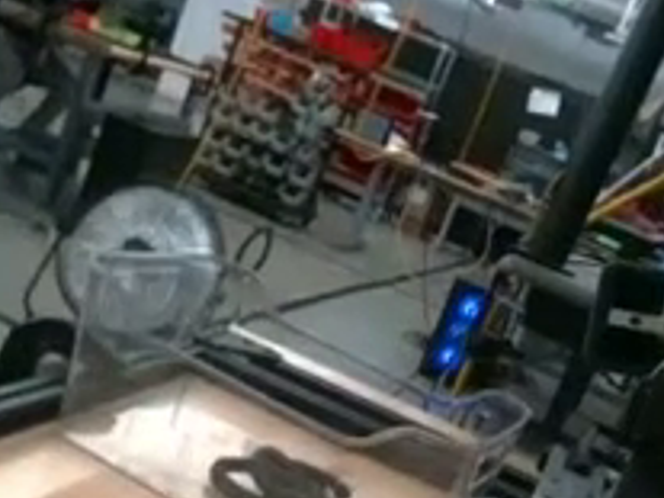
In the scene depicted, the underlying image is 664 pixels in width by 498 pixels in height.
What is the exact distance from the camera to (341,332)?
3.478m

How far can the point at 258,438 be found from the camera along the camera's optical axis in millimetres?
597

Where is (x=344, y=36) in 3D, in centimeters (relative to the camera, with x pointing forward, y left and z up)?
(426.9, -6.3, 82.9)

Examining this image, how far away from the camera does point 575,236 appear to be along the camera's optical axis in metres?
1.149

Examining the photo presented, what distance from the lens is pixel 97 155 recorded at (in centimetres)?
344.4

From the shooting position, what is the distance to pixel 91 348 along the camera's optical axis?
0.621m

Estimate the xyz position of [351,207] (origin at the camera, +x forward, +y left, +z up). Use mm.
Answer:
(4357, -89, 162)

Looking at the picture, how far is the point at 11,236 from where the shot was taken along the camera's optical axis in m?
3.290

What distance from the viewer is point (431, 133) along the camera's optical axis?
14.361ft

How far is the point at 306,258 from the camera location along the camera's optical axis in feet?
13.446

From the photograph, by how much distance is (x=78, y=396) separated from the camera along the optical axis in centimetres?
56.6

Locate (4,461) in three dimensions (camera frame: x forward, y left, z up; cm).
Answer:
(48.5, 14.9, -9.8)
